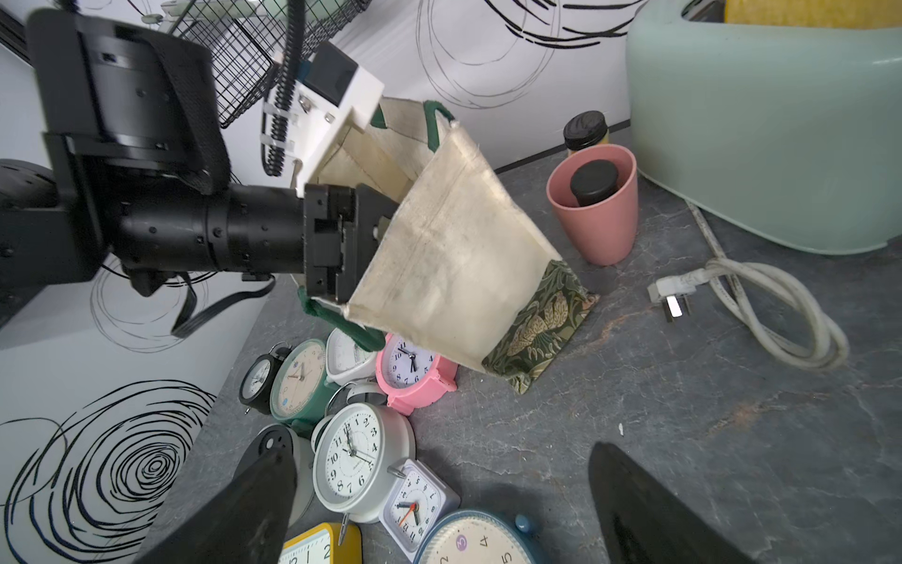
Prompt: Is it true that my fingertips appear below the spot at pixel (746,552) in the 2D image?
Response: no

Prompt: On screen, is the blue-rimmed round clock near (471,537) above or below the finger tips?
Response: below

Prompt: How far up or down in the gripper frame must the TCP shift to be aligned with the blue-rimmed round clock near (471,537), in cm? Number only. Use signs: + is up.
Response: -20.9

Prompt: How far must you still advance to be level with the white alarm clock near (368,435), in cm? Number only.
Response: 18.4

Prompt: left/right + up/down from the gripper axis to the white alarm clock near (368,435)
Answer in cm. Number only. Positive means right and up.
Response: -8.6, -21.9

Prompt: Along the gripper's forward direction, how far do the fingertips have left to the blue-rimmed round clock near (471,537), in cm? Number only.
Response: 8.4

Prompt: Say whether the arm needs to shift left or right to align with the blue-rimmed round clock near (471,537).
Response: right

